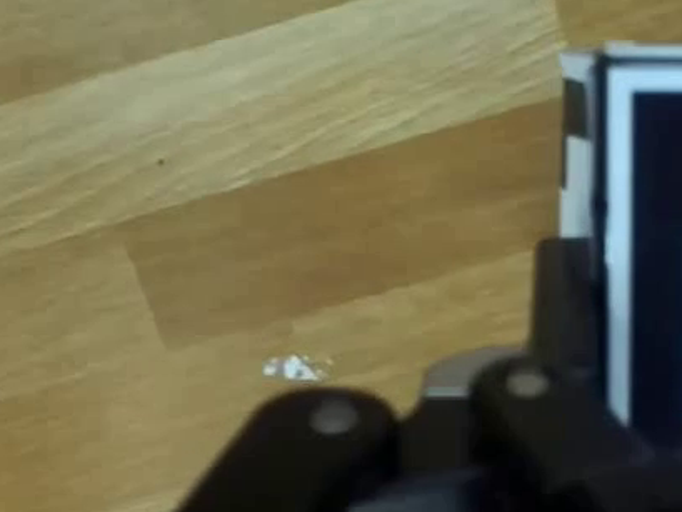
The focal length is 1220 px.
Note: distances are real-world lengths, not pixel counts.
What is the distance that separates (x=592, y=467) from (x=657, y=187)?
5.0cm

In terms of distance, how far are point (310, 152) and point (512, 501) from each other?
0.430 feet

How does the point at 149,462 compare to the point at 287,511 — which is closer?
the point at 287,511

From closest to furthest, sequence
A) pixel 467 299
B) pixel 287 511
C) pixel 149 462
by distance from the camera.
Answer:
pixel 287 511 → pixel 467 299 → pixel 149 462

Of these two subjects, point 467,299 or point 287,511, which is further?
point 467,299

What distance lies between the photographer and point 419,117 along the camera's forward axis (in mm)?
229

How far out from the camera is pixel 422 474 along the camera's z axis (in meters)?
0.12

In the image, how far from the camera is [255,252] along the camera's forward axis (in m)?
0.24

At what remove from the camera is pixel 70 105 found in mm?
242

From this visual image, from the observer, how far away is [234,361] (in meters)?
0.25

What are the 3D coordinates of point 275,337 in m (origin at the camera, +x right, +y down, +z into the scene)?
(-0.012, 0.016, 0.245)

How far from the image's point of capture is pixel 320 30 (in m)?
0.23

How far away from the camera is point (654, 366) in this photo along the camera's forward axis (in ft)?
0.48

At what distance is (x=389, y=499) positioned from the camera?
11.6cm

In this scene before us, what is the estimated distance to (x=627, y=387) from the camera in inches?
5.75

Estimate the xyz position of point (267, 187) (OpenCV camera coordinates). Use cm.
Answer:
(-1.3, -1.3, 23.8)

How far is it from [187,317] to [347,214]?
0.123ft

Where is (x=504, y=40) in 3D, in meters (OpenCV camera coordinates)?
(0.030, -0.040, 0.222)

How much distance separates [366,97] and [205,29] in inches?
1.25

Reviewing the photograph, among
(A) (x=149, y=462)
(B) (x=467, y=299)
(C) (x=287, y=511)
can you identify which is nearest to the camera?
(C) (x=287, y=511)

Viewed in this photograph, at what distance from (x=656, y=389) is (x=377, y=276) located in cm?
9.8

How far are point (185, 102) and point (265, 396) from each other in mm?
59
